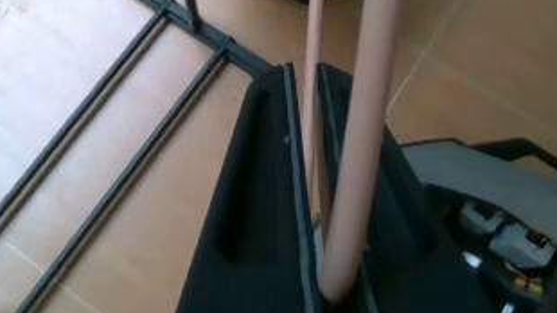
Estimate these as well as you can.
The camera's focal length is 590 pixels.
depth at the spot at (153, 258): 117 cm
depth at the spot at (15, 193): 116 cm
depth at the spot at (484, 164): 96 cm
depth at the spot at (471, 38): 129 cm
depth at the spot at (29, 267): 115 cm
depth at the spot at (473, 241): 100 cm
